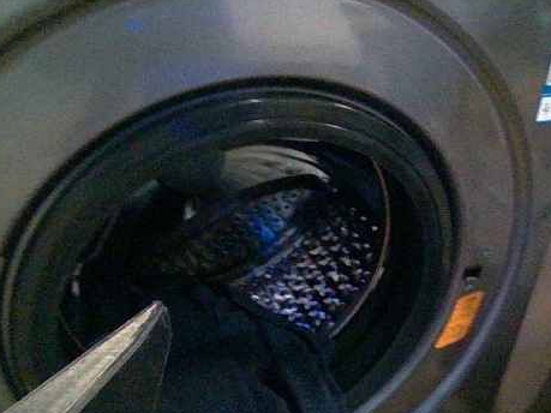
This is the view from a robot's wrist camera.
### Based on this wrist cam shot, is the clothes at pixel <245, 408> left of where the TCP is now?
Yes

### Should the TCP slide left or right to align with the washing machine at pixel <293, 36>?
Left, that's it.

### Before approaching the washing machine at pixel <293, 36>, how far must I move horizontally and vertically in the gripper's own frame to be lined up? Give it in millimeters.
It's 22 mm left and 29 mm up.

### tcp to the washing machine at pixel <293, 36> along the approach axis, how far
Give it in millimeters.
209 mm forward.

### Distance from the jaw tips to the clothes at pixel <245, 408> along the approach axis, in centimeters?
21.7 cm along the approach axis.

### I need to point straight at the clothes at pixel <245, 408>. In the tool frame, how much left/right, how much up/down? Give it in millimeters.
The gripper should go 73 mm left and 288 mm down.

